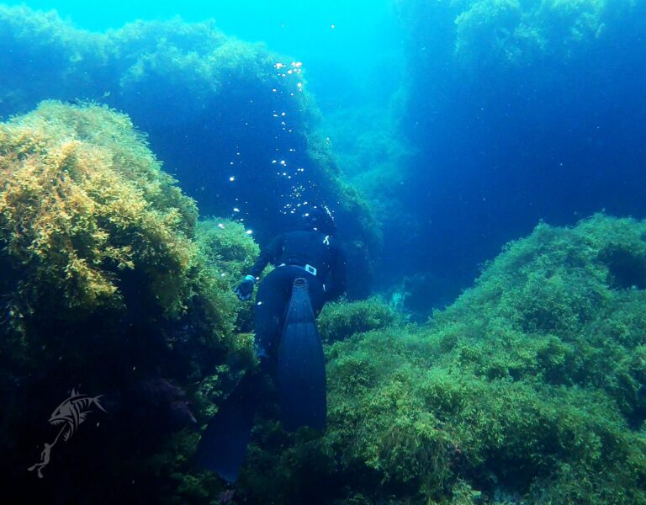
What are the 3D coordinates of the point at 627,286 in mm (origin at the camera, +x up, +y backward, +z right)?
(-703, -6727, 6276)

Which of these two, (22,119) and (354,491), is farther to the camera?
(22,119)

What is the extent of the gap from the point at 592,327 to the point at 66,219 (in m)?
7.05

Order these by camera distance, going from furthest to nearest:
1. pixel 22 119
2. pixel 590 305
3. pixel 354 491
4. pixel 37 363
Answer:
pixel 590 305 > pixel 22 119 > pixel 354 491 > pixel 37 363

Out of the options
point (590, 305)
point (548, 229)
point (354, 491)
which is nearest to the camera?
point (354, 491)

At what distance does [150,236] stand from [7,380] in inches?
62.7

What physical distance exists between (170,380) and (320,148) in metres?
12.1

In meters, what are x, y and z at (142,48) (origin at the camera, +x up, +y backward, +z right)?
(7.62, -12.17, -6.74)

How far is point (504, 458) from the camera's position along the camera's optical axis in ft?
11.2

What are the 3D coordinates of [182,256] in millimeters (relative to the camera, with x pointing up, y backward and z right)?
(-40, -3482, -1497)

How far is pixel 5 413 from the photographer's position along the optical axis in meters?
2.51

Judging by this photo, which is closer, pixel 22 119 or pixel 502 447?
pixel 502 447

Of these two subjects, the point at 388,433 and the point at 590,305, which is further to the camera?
the point at 590,305

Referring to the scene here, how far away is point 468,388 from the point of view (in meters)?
3.88

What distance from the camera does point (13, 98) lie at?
1023 cm

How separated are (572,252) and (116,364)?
850 cm

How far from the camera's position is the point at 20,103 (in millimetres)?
10180

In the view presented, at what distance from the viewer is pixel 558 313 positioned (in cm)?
551

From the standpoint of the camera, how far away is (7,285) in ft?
8.79

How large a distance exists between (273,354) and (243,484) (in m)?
1.62

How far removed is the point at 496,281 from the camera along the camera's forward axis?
733 centimetres

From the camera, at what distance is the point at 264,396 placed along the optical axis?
15.5 feet

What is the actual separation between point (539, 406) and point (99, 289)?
4.56m
